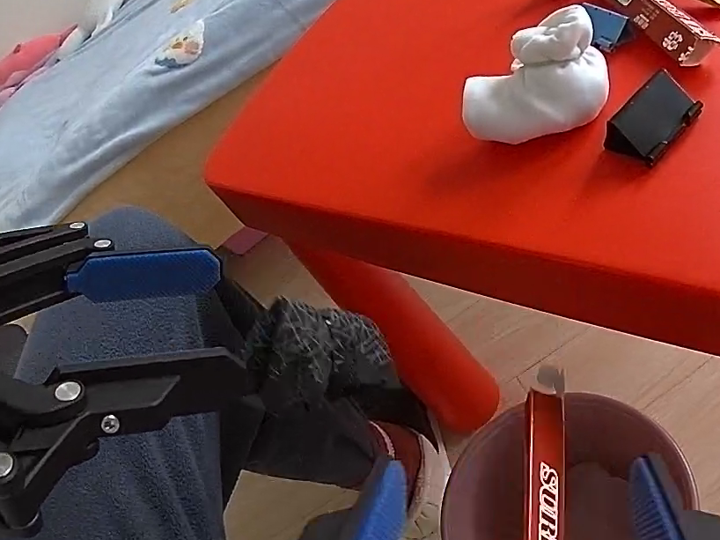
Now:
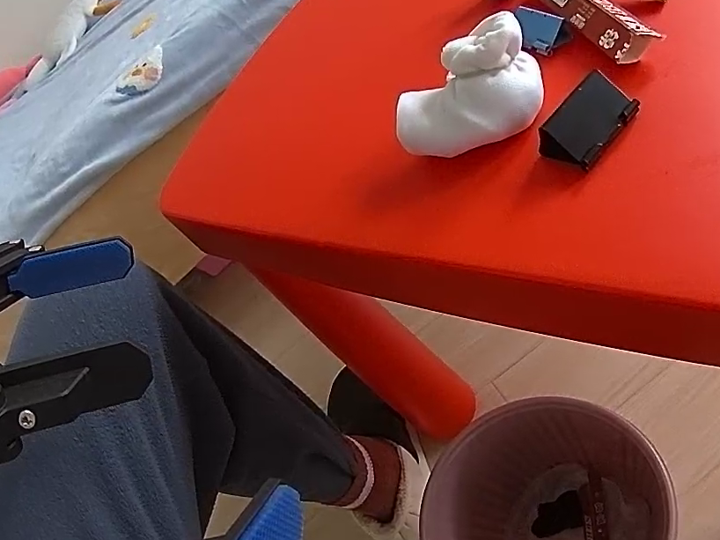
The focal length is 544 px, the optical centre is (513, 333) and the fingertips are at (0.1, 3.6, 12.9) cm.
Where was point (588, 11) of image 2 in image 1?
[652, 12]
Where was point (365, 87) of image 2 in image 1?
[426, 71]
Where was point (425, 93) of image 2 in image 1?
[493, 80]
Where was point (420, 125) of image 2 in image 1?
[487, 110]
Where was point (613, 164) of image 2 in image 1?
[676, 162]
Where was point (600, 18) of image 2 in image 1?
[664, 19]
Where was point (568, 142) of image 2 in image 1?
[635, 137]
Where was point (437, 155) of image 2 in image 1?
[502, 141]
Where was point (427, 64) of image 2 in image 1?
[489, 52]
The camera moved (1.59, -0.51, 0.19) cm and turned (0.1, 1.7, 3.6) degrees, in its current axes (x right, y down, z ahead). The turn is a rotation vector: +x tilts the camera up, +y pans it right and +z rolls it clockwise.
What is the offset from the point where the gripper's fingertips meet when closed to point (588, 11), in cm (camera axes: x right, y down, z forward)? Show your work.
Same point in image 1: (652, 12)
Lens distortion: too large to triangulate
Estimated depth ≈ 23.0 cm
Right of the camera ≈ 3.7 cm
Down from the camera ≈ -15.8 cm
Offset = (right, down, depth) - fingertips = (3.7, -15.8, 23.0) - (0.1, 3.6, 12.9) = (3.6, -19.4, 10.1) cm
Is that point where the fingertips would close? no
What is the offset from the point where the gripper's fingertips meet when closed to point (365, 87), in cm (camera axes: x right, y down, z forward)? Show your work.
Same point in image 1: (426, 71)
Lens distortion: too large to triangulate
Estimated depth ≈ 27.3 cm
Right of the camera ≈ -8.2 cm
Down from the camera ≈ -13.7 cm
Offset = (right, down, depth) - fingertips = (-8.2, -13.7, 27.3) - (0.1, 3.6, 12.9) = (-8.3, -17.3, 14.4) cm
Is that point where the fingertips would close? no
